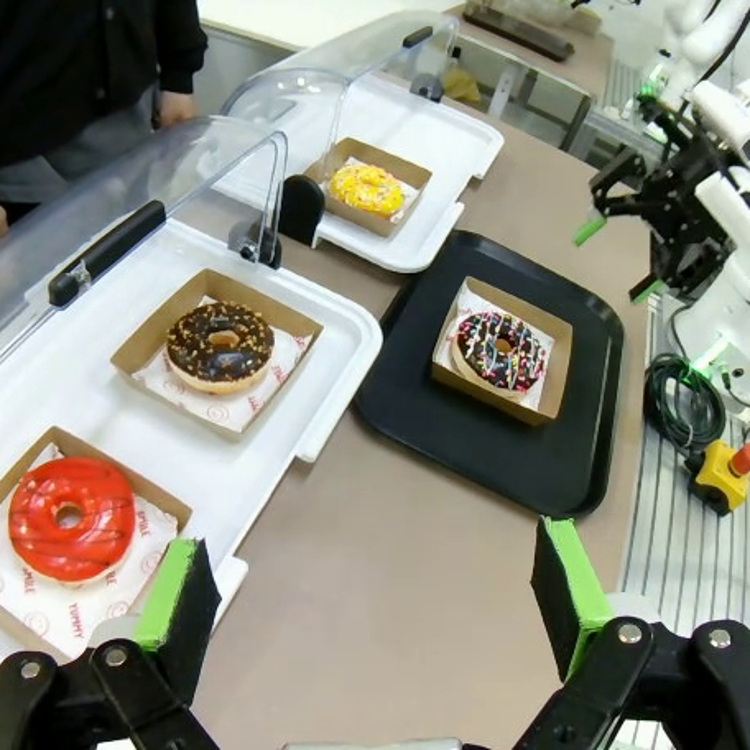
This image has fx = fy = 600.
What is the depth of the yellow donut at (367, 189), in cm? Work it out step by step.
Actual span: about 8.8 cm
Opposite edges: (333, 177), (402, 198)
Span in pixels = sqrt((402 - 333)^2 + (198 - 177)^2) = 72 px
Distance = focal length * actual span / span in pixels = 600 * 8.8 / 72 = 73.3 cm
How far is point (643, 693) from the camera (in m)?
0.085
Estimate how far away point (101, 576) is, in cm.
37.9
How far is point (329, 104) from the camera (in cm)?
57.4
